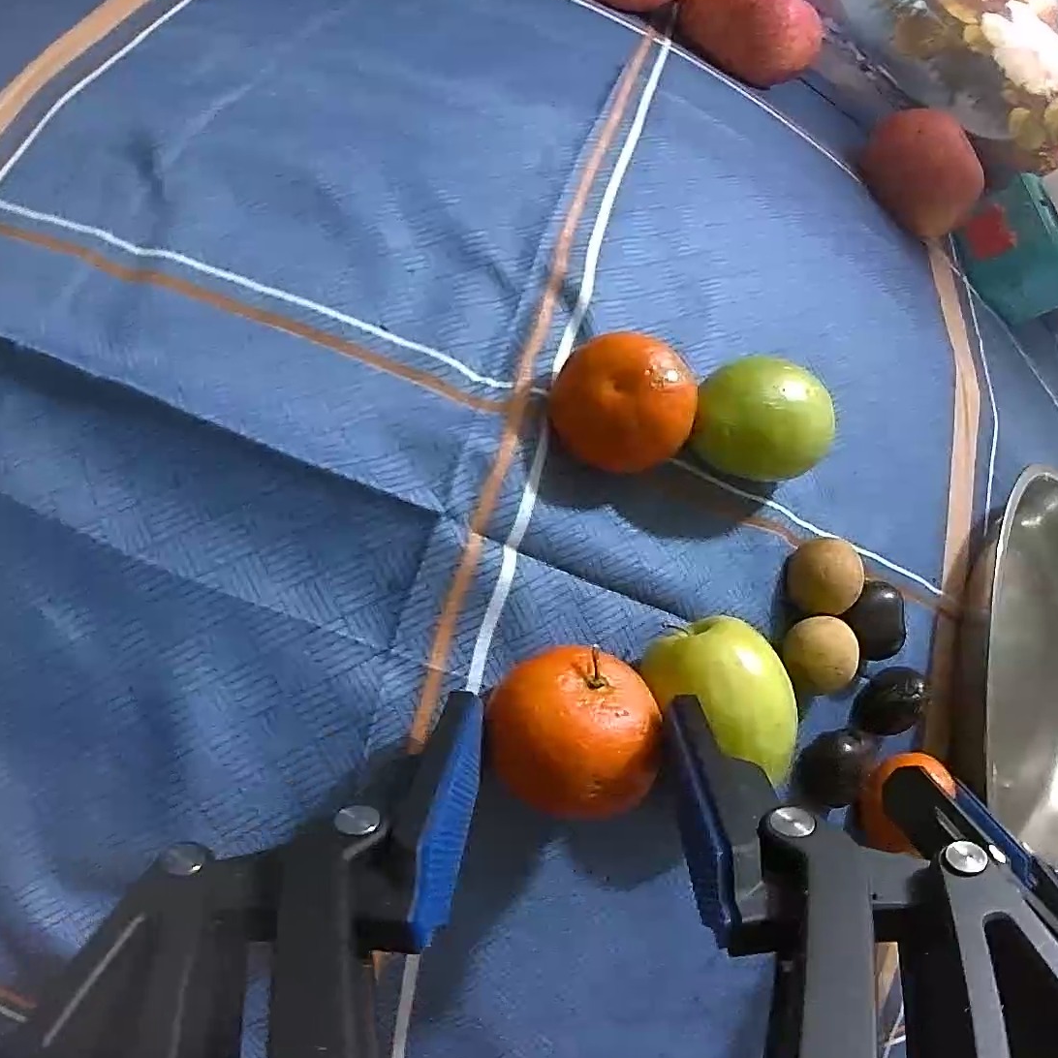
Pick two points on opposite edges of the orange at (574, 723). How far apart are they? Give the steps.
Actual size: about 3.6 cm
Endpoints: (574, 646), (574, 817)
Size in pixels = 817 - 646 = 171 px
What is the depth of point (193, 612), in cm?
11.2
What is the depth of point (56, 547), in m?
0.099
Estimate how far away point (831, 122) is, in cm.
26.7
